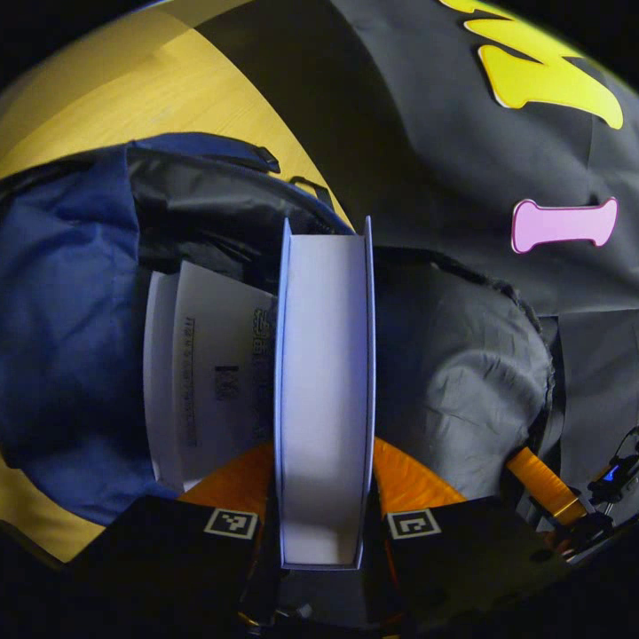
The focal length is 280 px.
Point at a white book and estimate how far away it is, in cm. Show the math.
Position in the image: (316, 414)
Edges: (275, 393), (373, 394)
Apparent size = √((373 − 275)² + (394 − 393)²) = 98 px
Physical size ≈ 3.9 cm
Depth = focal length × physical size ÷ apparent size = 280 × 3.9 ÷ 98 = 11.1 cm
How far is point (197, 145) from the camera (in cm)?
18.0
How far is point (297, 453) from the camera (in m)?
0.099
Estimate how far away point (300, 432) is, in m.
0.103
